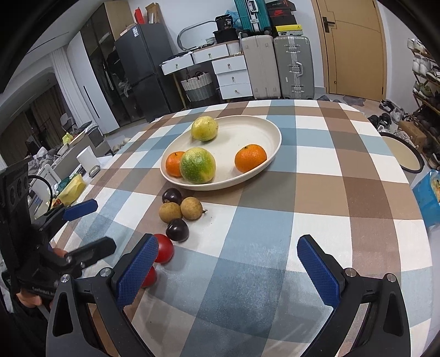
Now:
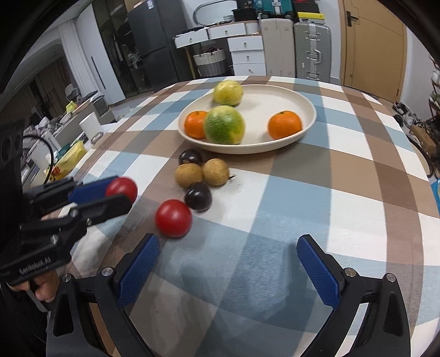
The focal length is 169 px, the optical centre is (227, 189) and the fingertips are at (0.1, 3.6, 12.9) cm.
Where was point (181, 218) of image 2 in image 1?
[165, 248]
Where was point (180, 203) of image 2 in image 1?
[163, 236]
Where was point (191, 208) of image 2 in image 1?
[172, 240]
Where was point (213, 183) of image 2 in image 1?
[189, 218]
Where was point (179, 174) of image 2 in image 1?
[161, 213]
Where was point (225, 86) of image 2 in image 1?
[200, 124]
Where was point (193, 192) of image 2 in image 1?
[172, 227]
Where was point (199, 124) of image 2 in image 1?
[177, 165]
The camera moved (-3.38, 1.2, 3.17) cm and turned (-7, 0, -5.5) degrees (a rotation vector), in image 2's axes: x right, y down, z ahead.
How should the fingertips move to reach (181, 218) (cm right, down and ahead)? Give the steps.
Same point in image 1: (165, 248)
Lens distortion: too large to triangulate
Depth by eye ≈ 13.6 cm
Right of the camera ≈ -3.9 cm
Down from the camera ≈ 2.4 cm
Offset = (right, down, depth) − fingertips = (-3.9, 2.4, 13.6) − (0.1, 3.6, 12.9) = (-4.0, -1.2, 0.7) cm
If I closed now, would that point be between the fingertips? maybe
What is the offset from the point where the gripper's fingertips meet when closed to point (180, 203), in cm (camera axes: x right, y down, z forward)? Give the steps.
Same point in image 1: (163, 236)
Lens distortion: too large to triangulate
Depth by eye ≈ 14.4 cm
Right of the camera ≈ -4.2 cm
Down from the camera ≈ 1.2 cm
Offset = (right, down, depth) − fingertips = (-4.2, 1.2, 14.4) − (0.1, 3.6, 12.9) = (-4.3, -2.4, 1.5) cm
If I closed now, would that point be between the fingertips? no
